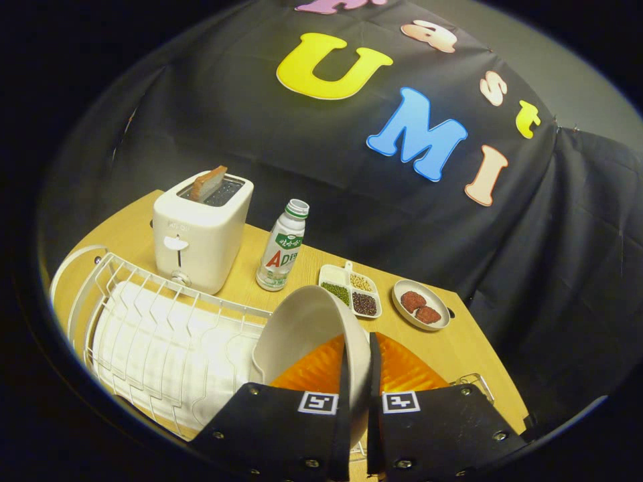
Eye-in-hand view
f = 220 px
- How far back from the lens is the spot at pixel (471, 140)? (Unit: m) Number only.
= 0.614
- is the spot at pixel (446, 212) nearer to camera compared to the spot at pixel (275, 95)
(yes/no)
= No.
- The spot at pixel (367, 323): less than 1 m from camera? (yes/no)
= Yes.
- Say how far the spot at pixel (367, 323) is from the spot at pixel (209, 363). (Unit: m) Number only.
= 0.335
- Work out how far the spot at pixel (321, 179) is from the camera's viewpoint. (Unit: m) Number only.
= 0.665
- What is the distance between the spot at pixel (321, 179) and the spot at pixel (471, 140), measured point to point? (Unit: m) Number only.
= 0.605
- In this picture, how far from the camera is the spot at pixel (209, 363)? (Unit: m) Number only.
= 0.217
